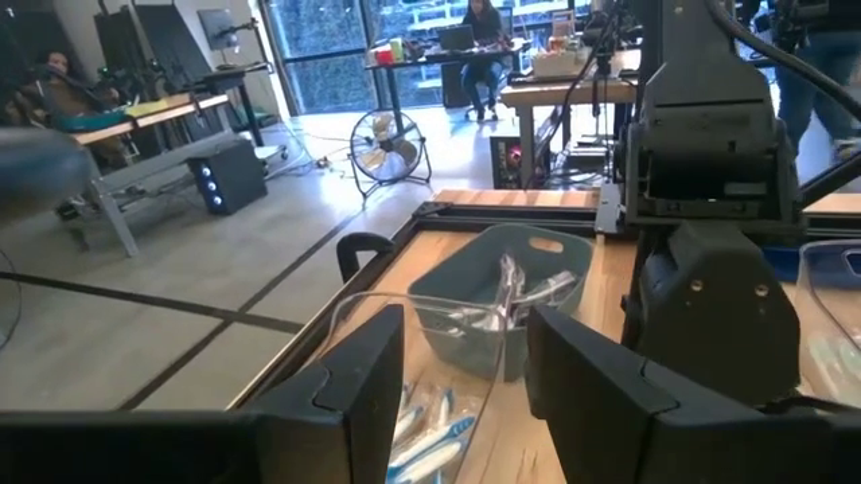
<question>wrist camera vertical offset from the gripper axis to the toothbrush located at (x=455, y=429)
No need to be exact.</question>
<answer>243 mm down</answer>
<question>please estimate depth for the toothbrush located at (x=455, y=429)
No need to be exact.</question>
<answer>404 mm</answer>
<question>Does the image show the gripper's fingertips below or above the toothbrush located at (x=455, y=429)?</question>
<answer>above</answer>
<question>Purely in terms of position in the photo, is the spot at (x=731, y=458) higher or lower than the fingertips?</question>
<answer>lower</answer>
